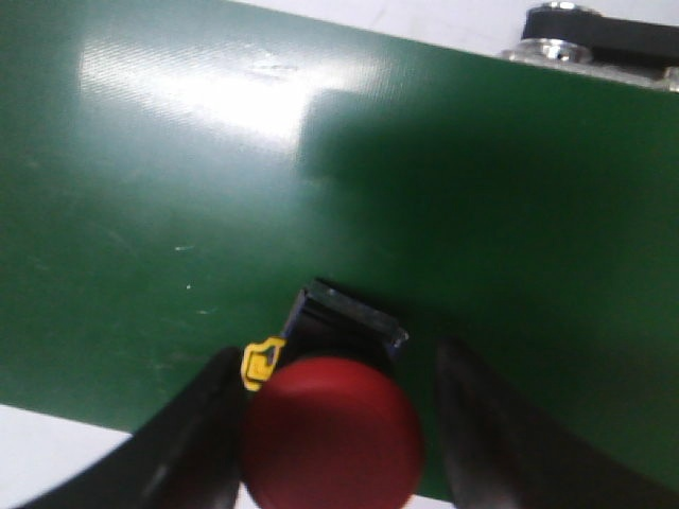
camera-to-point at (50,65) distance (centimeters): 16.9
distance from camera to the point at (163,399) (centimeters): 18.6
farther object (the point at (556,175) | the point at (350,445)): point at (556,175)
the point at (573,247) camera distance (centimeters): 17.1
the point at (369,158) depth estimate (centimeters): 16.9
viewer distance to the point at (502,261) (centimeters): 17.2
